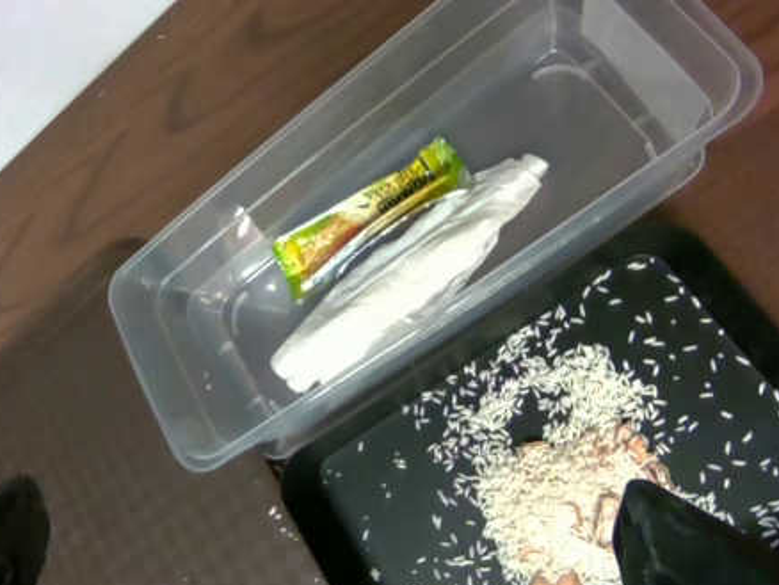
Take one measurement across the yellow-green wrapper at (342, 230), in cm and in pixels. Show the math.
True span ≈ 13.2 cm
Opposite edges: (283, 273), (454, 152)
Span in the image = √((454 − 283)² + (273 − 152)²) = 209 px
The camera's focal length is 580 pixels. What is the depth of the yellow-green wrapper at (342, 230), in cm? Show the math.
Distance from the camera = focal length × true span / span in the image = 580 × 13.2 / 209 = 36.6 cm
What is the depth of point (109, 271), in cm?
46.9
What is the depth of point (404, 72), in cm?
31.8
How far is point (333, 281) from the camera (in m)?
0.38
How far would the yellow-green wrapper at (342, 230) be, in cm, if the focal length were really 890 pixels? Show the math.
Distance from the camera = focal length × true span / span in the image = 890 × 13.2 / 209 = 56.2 cm
